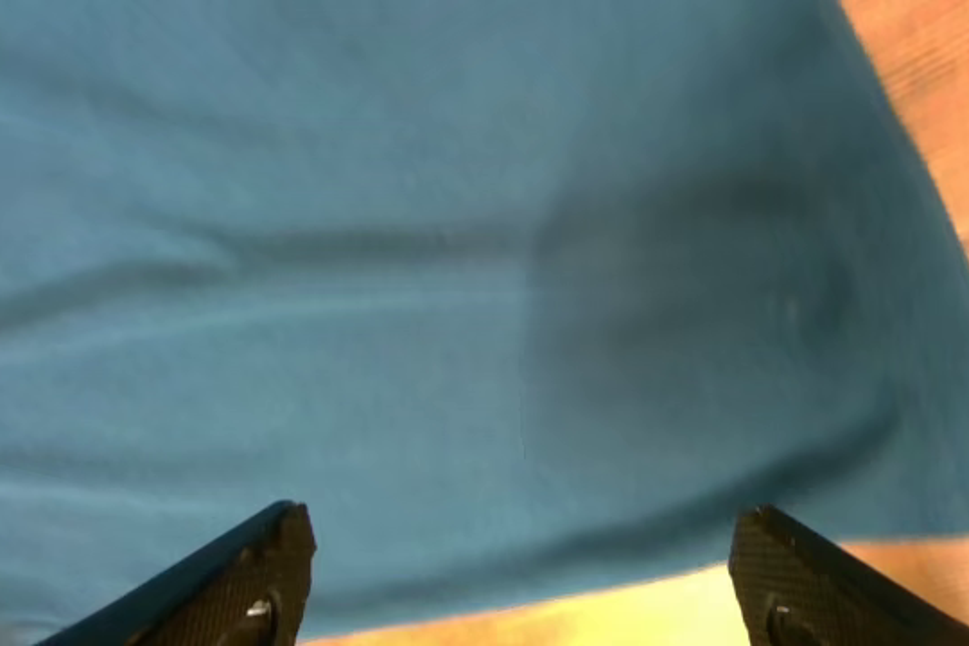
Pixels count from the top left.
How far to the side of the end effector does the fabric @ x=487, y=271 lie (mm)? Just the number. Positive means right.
-12
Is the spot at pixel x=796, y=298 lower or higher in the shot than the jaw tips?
higher
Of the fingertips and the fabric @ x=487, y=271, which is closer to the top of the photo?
the fabric @ x=487, y=271
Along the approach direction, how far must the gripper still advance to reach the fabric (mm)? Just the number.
108
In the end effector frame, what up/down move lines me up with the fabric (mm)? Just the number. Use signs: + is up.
6
